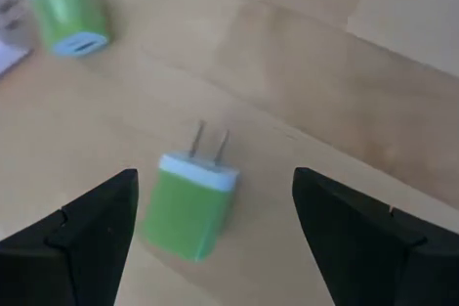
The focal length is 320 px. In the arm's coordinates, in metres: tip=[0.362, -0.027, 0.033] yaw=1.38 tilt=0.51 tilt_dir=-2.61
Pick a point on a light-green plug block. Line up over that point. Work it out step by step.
Light-green plug block: at (190, 202)
Going straight down, the gripper lands at: (245, 169)
Offset right in the image ≈ -0.018 m
Offset up in the image ≈ -0.012 m
Image right, in the arm's axes = (cos(yaw), sin(yaw)) = (cos(1.38), sin(1.38)) = (0.190, 0.982)
Image up, in the arm's axes = (-sin(yaw), cos(yaw)) = (-0.982, 0.190)
Move = offset right * image right + offset up * image up = -0.018 * (0.190, 0.982) + (-0.012) * (-0.982, 0.190) = (0.008, -0.020) m
Target = tip + move = (0.362, -0.027) + (0.008, -0.020) = (0.370, -0.047) m
Length of the move = sqrt(0.008^2 + (-0.020)^2) = 0.022 m
Already lined up (within 0.02 m)? 0.022 >= 0.02, so no
